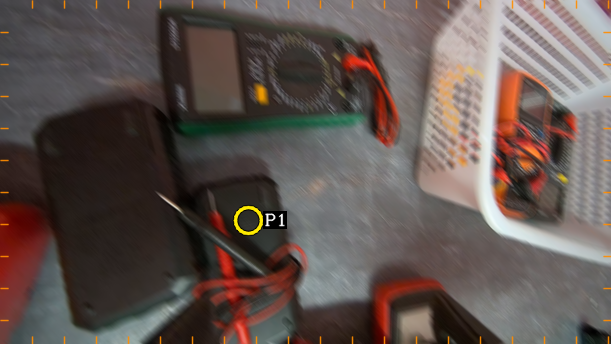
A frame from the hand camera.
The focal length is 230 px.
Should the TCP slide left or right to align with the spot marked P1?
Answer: left
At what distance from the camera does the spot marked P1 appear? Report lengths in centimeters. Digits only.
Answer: 16.7
